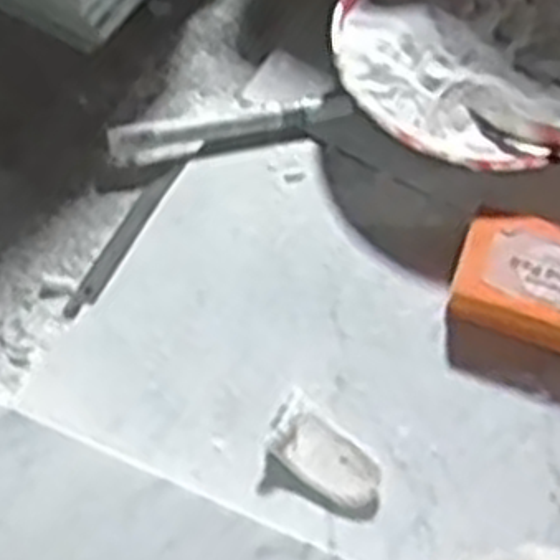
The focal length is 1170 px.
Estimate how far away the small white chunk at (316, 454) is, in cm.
56.9
